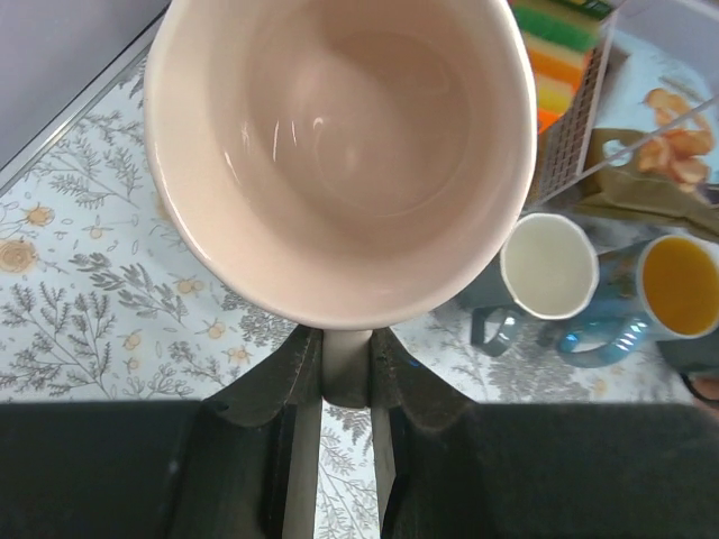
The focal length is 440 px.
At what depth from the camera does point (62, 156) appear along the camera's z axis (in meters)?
0.387

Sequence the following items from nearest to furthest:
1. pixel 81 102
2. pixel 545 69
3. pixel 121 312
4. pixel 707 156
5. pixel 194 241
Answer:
pixel 194 241 → pixel 545 69 → pixel 121 312 → pixel 81 102 → pixel 707 156

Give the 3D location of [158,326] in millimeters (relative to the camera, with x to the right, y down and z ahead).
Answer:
(-164, 45, 376)

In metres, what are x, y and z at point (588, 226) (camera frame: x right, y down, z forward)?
(0.259, -0.052, 0.478)

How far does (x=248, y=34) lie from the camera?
0.363 feet

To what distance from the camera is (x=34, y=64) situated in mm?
366

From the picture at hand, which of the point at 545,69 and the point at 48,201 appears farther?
the point at 48,201

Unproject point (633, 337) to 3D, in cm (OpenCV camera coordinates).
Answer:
(22.3, 5.0, 34.4)

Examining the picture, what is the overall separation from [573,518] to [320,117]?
124 millimetres

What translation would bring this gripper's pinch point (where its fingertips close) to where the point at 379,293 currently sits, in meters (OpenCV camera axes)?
(0.009, -0.013, -0.037)

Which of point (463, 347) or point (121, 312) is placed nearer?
point (121, 312)

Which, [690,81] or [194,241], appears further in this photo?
[690,81]

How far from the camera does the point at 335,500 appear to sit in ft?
1.236

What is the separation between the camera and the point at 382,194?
135mm

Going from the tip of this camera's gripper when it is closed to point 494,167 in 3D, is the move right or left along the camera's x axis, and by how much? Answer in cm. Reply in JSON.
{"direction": "right", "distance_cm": 3.8}

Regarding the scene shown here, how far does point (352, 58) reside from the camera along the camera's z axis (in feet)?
0.419

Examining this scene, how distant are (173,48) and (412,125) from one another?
6.8 centimetres

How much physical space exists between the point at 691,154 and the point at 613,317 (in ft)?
0.685

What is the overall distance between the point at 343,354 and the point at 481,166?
0.205ft

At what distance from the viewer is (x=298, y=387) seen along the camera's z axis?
0.282ft

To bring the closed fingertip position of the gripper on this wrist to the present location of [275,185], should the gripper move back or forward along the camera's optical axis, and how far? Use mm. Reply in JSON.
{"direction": "back", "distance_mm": 19}

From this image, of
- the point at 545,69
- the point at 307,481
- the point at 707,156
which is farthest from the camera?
the point at 707,156

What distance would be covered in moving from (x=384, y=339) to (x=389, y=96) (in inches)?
2.82

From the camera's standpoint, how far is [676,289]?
0.391 metres

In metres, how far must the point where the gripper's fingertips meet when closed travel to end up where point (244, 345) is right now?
0.258

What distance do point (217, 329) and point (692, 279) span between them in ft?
1.360

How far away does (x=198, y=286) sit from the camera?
15.28 inches
